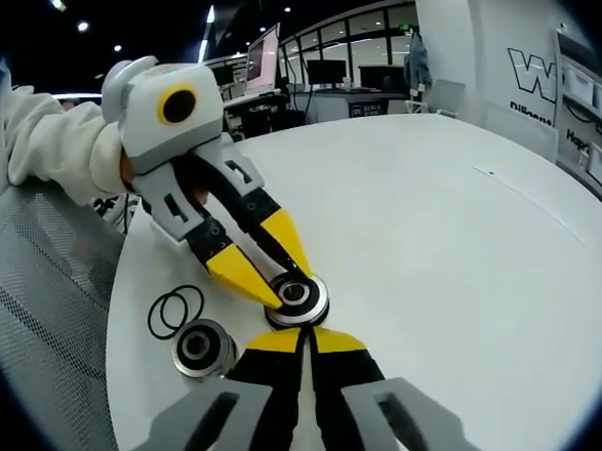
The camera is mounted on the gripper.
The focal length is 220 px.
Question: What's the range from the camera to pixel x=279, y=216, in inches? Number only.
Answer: 5.5

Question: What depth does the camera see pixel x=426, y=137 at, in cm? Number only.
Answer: 44.2

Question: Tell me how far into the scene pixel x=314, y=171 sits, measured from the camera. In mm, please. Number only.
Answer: 316

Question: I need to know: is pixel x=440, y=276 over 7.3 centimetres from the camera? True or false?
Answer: true

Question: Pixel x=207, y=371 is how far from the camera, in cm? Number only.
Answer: 9.2

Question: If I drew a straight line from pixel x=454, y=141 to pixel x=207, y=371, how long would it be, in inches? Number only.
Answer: 24.8

